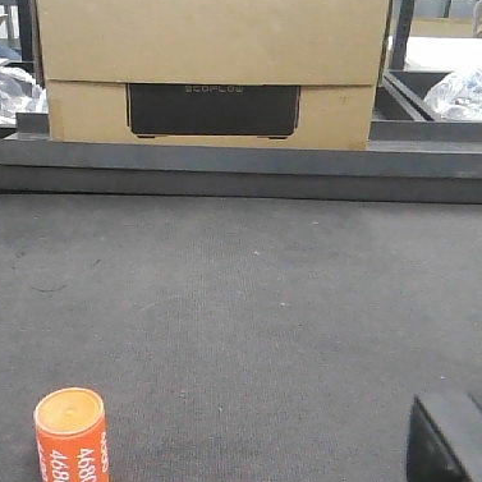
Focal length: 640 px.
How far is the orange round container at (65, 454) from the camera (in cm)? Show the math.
Real size ≈ 4.3 cm
Edges: (40, 457), (106, 450)
Apparent size = √((106 - 40)² + (457 - 450)²) = 66 px
Depth = focal length × real size / apparent size = 640 × 4.3 / 66 = 41.7 cm
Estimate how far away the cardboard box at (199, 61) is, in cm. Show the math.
Real size ≈ 46.2 cm
Edges: (42, 61), (381, 61)
Apparent size = 381 - 42 = 339 px
Depth = focal length × real size / apparent size = 640 × 46.2 / 339 = 87.2 cm
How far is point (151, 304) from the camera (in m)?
0.683
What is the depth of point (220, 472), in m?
0.479
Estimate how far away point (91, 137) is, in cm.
92.1
